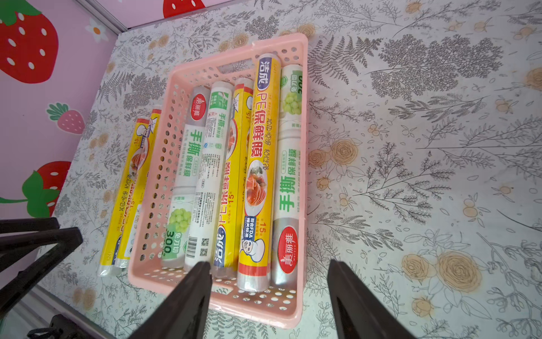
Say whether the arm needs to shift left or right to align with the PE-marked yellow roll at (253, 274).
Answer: Left!
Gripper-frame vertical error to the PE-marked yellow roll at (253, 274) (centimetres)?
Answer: You'd move 11.7 cm down.
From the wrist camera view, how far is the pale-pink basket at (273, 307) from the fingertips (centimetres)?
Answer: Estimated at 14.0 cm.
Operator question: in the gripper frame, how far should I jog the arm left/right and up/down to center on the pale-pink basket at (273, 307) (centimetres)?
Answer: Move the gripper 0.6 cm right and 12.8 cm down.
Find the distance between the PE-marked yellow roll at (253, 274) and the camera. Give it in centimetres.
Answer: 22.2 cm.
